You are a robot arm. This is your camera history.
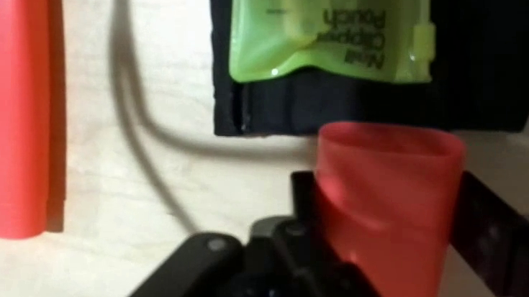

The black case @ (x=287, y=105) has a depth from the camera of 164 mm.
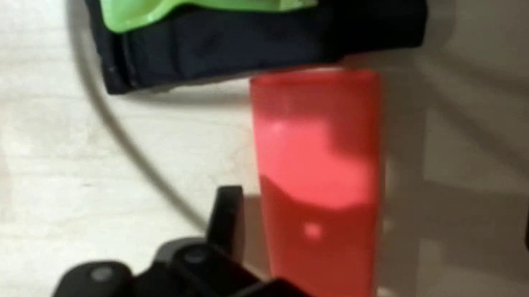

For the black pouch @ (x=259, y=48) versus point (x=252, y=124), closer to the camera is the black pouch @ (x=259, y=48).
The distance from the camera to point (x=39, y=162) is 199 mm.
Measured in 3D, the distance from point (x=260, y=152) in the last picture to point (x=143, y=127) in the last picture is 45 mm.
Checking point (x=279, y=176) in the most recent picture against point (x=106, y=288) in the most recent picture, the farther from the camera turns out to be point (x=279, y=176) in the most recent picture.
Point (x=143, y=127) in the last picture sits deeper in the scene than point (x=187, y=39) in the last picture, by 35 mm.
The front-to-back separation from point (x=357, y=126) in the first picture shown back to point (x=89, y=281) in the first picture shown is 62 mm.
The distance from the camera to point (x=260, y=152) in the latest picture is 176 mm.
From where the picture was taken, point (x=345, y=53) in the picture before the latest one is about 155 mm away.
